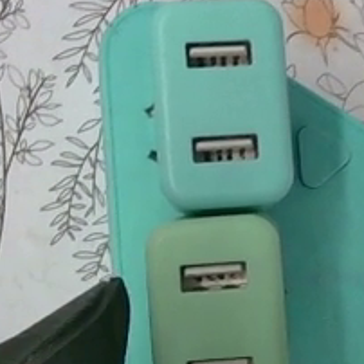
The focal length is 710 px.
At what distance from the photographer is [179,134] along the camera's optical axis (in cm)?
13.5

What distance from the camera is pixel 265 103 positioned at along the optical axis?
0.14 metres

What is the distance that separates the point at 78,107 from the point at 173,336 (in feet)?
0.31

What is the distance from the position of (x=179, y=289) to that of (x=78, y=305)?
0.02 metres

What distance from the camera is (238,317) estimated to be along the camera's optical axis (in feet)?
0.43

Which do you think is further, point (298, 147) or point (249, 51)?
point (298, 147)

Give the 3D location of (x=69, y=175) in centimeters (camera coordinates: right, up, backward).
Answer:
(-3.1, 0.2, -20.8)

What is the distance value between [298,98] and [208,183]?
0.184ft

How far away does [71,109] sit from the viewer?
209 millimetres

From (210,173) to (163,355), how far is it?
35mm

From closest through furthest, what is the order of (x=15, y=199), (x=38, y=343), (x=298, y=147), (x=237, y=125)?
(x=38, y=343) → (x=237, y=125) → (x=298, y=147) → (x=15, y=199)

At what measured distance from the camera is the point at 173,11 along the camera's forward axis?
0.14 meters

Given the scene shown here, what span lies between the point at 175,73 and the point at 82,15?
0.09 meters

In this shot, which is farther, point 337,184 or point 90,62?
point 90,62

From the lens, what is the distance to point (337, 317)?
6.98 inches

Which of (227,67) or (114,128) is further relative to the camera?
(114,128)

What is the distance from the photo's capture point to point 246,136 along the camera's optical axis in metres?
0.14

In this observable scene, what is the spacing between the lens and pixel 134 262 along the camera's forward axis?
17.9cm

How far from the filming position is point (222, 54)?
0.14m

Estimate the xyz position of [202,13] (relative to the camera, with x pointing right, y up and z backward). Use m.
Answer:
(0.004, 0.032, -0.137)

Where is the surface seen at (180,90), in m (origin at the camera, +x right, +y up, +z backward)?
(0.000, 0.017, -0.135)

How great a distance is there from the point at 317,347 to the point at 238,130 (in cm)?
7.1

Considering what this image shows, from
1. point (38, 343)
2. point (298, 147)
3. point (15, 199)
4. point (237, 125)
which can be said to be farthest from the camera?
point (15, 199)
